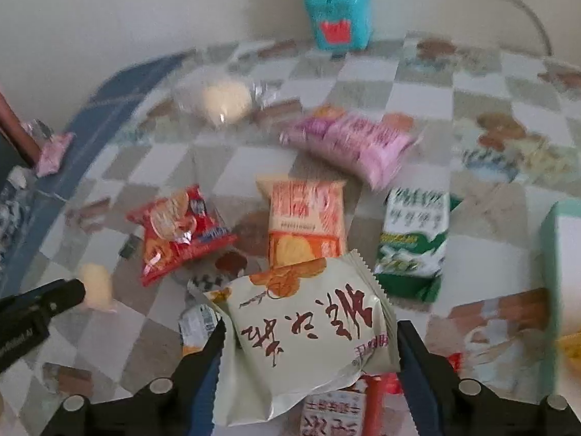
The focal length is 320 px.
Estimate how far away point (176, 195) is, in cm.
23.0
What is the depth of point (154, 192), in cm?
29.7
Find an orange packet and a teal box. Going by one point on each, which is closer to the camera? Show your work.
Orange packet: pixel (307, 228), depth ≈ 19.5 cm
Teal box: pixel (338, 12), depth ≈ 32.1 cm
Compare the depths: 19.5 < 32.1
Closer to the camera: orange packet
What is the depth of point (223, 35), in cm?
46.6
